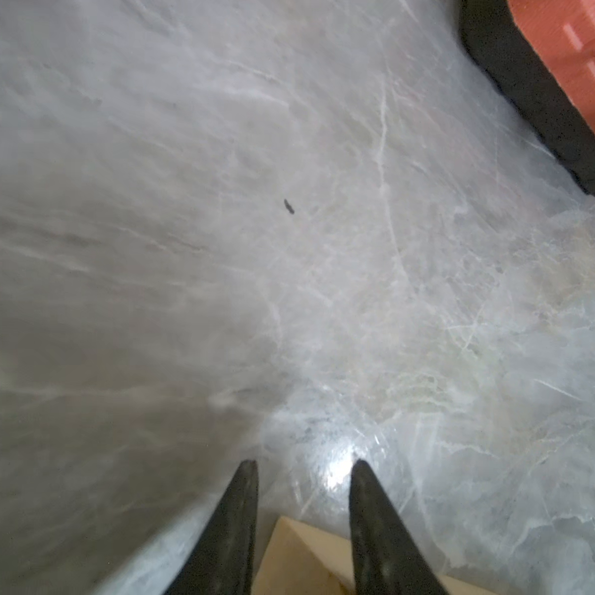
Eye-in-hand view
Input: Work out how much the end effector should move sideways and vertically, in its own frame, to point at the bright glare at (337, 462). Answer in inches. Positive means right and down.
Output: (+0.5, +1.0)
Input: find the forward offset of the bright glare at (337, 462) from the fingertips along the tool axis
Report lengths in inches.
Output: 1.0
